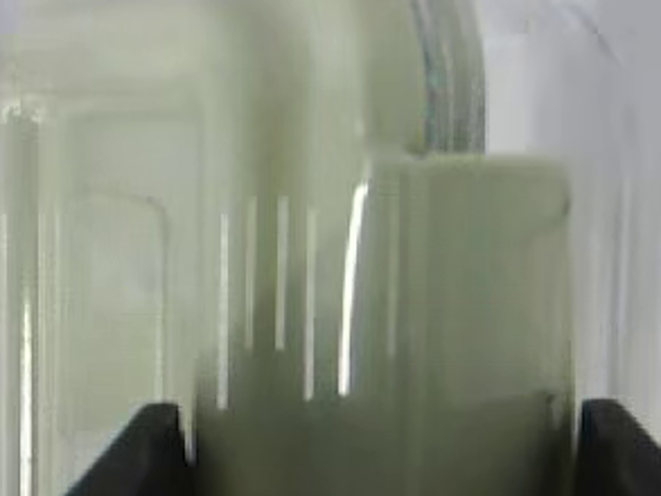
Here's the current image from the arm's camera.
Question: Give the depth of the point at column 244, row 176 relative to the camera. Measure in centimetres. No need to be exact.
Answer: Maybe 11 centimetres.

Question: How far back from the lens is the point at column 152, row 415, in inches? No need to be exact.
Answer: 5 inches, roughly.

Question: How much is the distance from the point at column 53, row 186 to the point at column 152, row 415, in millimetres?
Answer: Looks like 45 millimetres.

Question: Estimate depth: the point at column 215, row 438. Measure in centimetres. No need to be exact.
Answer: Looks like 11 centimetres.

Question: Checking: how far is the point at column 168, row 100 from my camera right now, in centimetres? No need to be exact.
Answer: Its depth is about 12 centimetres.

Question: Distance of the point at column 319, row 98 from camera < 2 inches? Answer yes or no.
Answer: No.

